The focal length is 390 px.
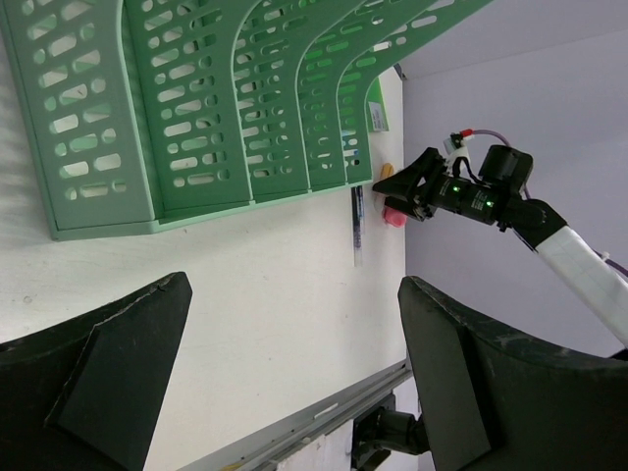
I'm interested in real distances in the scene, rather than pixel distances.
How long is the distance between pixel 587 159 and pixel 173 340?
944mm

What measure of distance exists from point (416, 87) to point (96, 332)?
1.050 m

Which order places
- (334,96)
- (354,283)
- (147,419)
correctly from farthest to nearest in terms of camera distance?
(354,283) → (334,96) → (147,419)

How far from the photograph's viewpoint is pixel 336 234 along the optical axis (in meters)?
0.572

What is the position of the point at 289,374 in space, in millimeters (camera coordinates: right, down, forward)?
(-19, 157, 447)

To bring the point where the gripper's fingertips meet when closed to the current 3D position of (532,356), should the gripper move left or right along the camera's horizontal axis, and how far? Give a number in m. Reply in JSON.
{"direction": "right", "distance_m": 0.046}

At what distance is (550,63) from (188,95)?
0.910 metres

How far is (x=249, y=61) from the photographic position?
12.73 inches

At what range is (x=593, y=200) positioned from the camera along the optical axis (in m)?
0.789

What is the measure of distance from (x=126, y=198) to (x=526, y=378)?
0.183m

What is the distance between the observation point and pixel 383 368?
2.399 feet

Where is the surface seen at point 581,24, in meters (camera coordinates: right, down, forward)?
(0.560, -0.439, 0.778)

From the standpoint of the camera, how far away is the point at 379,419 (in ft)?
2.139

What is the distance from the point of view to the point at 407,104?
3.282 ft

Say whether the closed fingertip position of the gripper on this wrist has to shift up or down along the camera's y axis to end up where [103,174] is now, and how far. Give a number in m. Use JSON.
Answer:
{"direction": "up", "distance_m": 0.050}

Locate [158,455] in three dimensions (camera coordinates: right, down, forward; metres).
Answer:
(-0.111, 0.162, 0.286)

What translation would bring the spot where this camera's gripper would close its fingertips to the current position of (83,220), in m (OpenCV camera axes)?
(-0.117, -0.027, 0.061)

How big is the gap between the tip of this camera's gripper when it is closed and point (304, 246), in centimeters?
34.0

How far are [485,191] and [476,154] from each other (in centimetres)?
34.8

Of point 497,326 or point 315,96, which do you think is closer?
point 497,326

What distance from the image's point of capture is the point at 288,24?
0.989 ft

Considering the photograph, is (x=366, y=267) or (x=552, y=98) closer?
(x=366, y=267)

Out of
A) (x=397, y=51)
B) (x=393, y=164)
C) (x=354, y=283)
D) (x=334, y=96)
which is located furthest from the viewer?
(x=393, y=164)

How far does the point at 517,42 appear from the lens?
0.842 meters

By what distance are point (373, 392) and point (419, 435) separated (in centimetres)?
10.1

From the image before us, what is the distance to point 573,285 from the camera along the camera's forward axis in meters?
0.535
